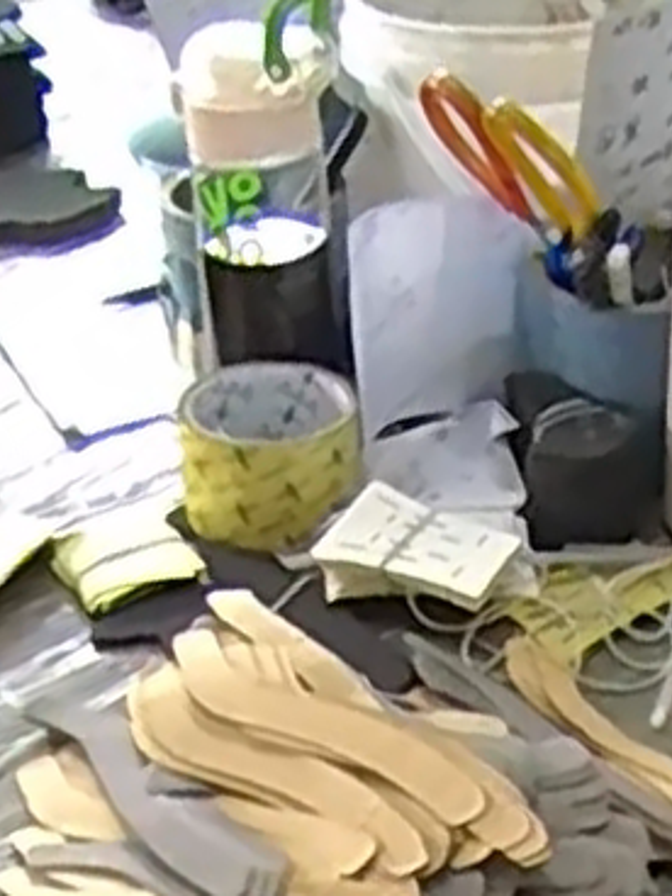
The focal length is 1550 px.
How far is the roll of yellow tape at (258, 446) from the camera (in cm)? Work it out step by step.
Endpoints: (270, 361), (270, 553)
Physical size ≈ 9.4 cm
Size in the image = 553 − 361 = 192 px
Depth = focal length × physical size / size in the image = 1550 × 9.4 / 192 = 75.9 cm
